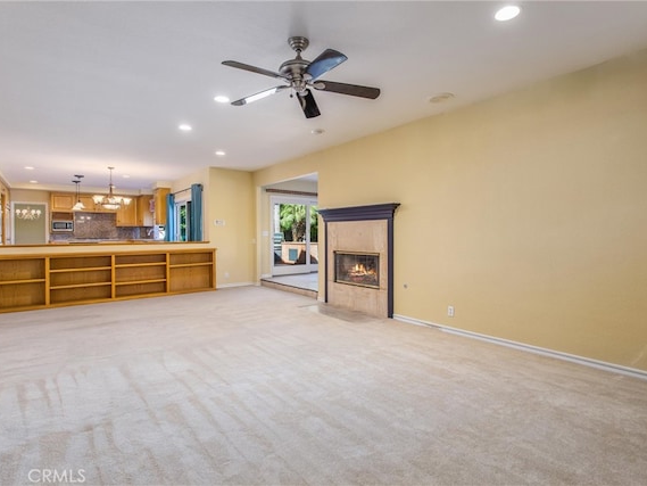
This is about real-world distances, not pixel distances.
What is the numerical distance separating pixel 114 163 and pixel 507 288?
24.3 ft

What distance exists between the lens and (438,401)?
254cm

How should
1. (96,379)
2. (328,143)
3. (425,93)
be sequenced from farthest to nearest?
(328,143) → (425,93) → (96,379)

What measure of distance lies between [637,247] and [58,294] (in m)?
7.88

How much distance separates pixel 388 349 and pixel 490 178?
216 centimetres

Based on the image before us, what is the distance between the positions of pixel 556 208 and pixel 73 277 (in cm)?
727

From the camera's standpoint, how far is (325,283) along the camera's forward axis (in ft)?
20.2

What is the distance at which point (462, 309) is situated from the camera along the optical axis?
416cm

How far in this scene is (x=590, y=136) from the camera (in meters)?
3.14

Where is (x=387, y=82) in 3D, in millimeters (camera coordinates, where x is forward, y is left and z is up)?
(3481, -624, 1568)

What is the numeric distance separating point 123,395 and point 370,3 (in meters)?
3.23

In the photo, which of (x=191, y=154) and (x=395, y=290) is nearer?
(x=395, y=290)

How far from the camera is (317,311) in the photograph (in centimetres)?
546

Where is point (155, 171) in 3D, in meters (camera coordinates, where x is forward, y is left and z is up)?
(8.27, 3.86, 1.64)

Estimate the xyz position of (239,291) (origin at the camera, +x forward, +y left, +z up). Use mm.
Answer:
(7455, 1744, -1015)

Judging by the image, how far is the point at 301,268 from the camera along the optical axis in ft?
31.5

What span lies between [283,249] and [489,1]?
767 centimetres

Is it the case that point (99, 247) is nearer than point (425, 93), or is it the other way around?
point (425, 93)

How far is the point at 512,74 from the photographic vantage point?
3.28 m

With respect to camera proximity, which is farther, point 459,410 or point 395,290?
point 395,290

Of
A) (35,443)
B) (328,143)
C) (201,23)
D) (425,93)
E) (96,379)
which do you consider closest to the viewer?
(35,443)

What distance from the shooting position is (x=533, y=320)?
11.6 ft

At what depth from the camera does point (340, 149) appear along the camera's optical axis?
5.89 metres
